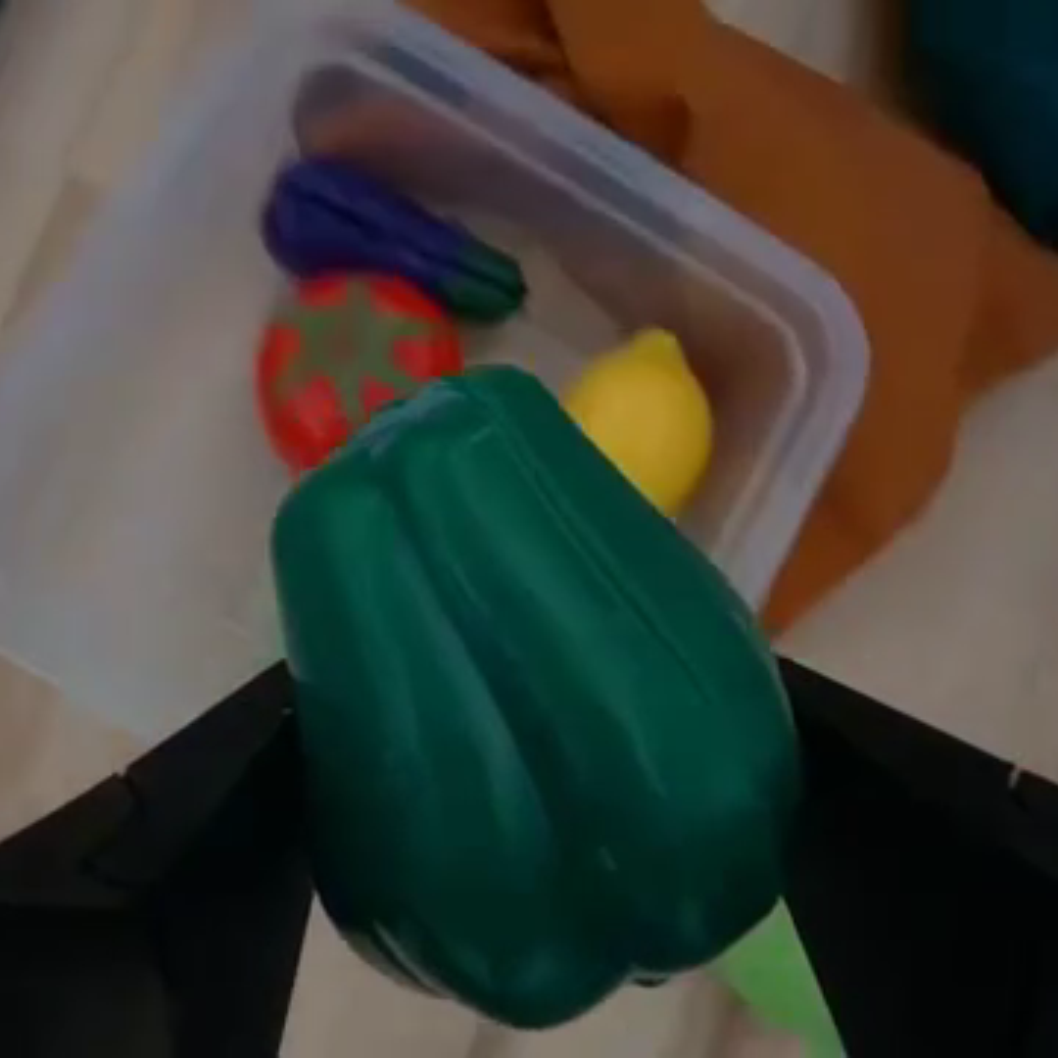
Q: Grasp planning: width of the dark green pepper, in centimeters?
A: I'd say 4 centimetres.
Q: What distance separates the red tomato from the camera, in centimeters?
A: About 22 centimetres from the camera.
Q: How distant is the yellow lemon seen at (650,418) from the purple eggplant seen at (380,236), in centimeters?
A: Close to 8 centimetres.
